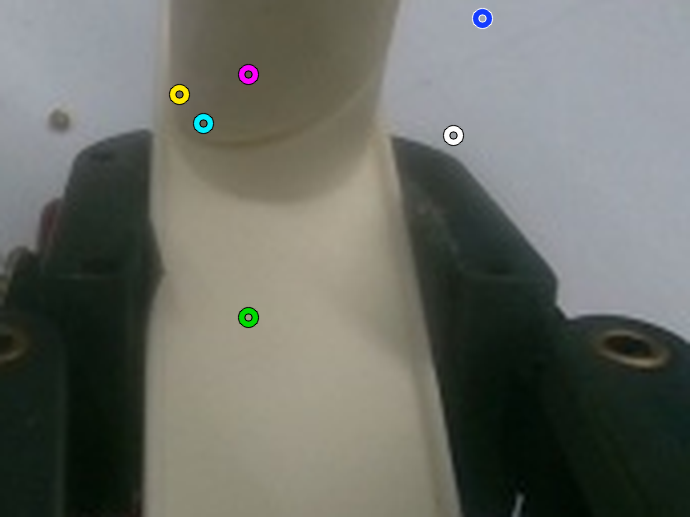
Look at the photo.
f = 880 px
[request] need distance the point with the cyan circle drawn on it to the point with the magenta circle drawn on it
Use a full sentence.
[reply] The actual distance between the point with the cyan circle drawn on it and the point with the magenta circle drawn on it is close to 1.0 cm.
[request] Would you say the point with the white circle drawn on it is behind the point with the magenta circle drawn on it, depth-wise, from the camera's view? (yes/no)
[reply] yes
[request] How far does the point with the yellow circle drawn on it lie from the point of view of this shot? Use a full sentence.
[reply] The point with the yellow circle drawn on it is at a depth of 9.8 cm.
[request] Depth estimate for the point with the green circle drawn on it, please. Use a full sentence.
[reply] The distance from the camera to the point with the green circle drawn on it comes out to 8.6 cm.
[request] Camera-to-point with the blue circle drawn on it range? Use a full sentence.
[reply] The z-distance from the camera to the point with the blue circle drawn on it is 29.1 cm.
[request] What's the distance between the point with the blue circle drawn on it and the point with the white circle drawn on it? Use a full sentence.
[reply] The vector from the point with the blue circle drawn on it to the point with the white circle drawn on it has a length of 6.0 cm.
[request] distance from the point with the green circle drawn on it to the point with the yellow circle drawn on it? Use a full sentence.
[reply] The straight-line distance between the point with the green circle drawn on it and the point with the yellow circle drawn on it is 2.9 cm.
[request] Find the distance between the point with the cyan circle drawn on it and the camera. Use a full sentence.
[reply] Relative to the camera, the point with the cyan circle drawn on it sits at a depth of 9.7 cm.
